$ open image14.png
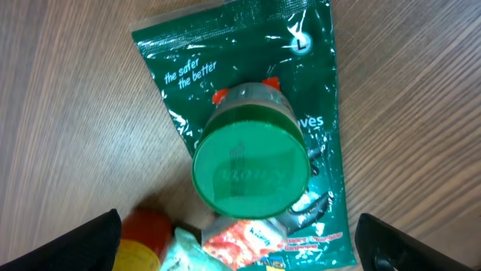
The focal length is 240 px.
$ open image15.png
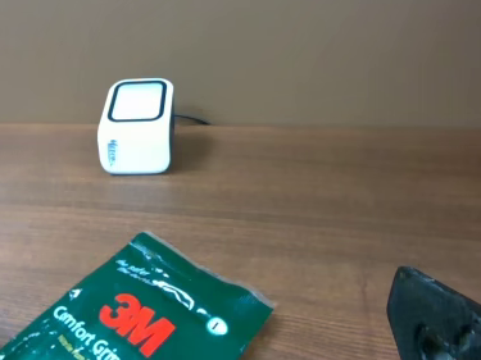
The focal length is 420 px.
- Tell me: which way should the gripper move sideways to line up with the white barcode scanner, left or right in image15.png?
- left
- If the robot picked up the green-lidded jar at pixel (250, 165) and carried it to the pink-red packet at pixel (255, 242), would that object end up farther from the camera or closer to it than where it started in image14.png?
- farther
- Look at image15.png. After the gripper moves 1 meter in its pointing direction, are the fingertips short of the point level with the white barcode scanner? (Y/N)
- N
